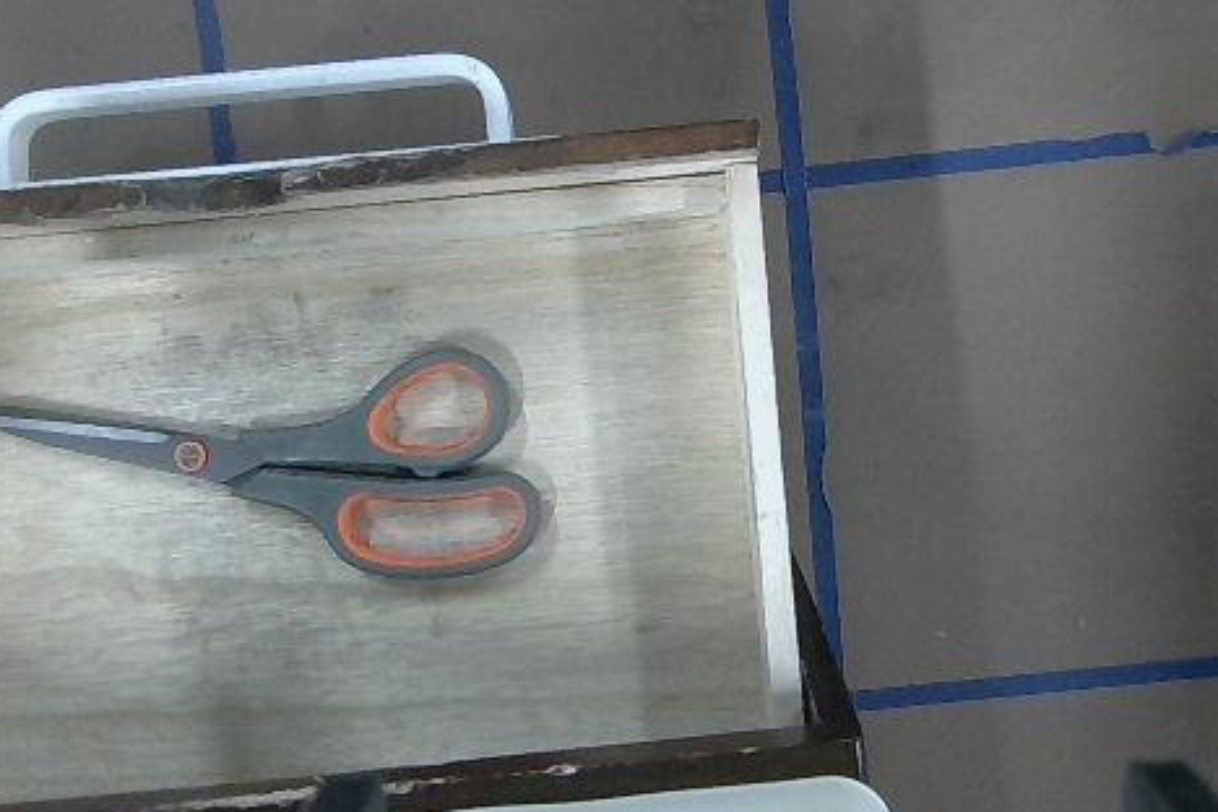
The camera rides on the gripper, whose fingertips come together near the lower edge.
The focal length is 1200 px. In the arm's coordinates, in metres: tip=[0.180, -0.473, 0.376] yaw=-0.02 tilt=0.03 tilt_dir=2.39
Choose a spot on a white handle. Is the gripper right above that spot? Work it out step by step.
White handle: at (29, 110)
Spot straight below the gripper: (711, 465)
Offset right in the picture: about -0.219 m
Offset up in the picture: about 0.123 m
Picture right, in the arm's axes = (cos(yaw), sin(yaw)) = (cos(-0.02), sin(-0.02)) = (1.000, -0.020)
Picture up, in the arm's axes = (-sin(yaw), cos(yaw)) = (0.020, 1.000)
Move = offset right * picture right + offset up * picture up = -0.219 * (1.000, -0.020) + 0.123 * (0.020, 1.000) = (-0.217, 0.127) m
Target = tip + move = (0.180, -0.473) + (-0.217, 0.127) = (-0.037, -0.346) m
Length of the move = sqrt((-0.217)^2 + 0.127^2) = 0.251 m
Lined up (within 0.02 m)? 0.251 >= 0.02, so no
